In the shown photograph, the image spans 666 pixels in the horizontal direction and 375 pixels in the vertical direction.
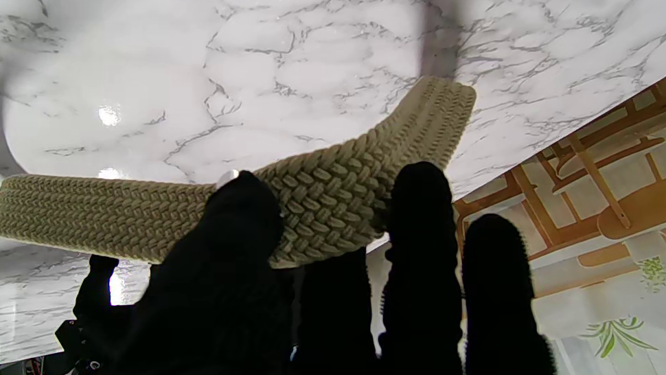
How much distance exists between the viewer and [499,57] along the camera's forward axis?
281mm

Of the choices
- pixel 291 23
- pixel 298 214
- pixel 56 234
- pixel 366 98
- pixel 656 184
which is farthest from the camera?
pixel 656 184

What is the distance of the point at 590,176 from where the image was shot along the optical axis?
1.908 ft

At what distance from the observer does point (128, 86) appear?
21.1cm

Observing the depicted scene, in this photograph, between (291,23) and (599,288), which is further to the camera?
(599,288)

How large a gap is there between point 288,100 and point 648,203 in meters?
0.55

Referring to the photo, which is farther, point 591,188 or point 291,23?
point 591,188

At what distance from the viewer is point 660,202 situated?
0.51m

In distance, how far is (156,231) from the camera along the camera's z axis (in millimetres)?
146

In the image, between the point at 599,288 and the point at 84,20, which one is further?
the point at 599,288

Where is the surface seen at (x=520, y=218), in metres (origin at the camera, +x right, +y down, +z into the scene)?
(0.329, 0.055, 0.649)

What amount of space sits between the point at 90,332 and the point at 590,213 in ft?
2.19

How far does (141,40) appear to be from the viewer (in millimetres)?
188

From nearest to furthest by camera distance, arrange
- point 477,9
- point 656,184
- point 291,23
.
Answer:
point 291,23
point 477,9
point 656,184

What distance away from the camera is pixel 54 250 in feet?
1.21

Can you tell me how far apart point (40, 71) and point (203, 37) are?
0.08 metres

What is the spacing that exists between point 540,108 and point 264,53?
292mm

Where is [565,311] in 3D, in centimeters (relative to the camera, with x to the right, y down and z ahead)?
(36.5, 19.4, 56.8)

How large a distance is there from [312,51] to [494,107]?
0.20m

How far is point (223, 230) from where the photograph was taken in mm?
75

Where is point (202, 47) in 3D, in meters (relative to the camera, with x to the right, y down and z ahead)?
(-0.068, -0.073, 0.202)

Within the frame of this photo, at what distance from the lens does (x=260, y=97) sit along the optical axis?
25.1cm

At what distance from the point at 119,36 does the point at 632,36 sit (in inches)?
14.25
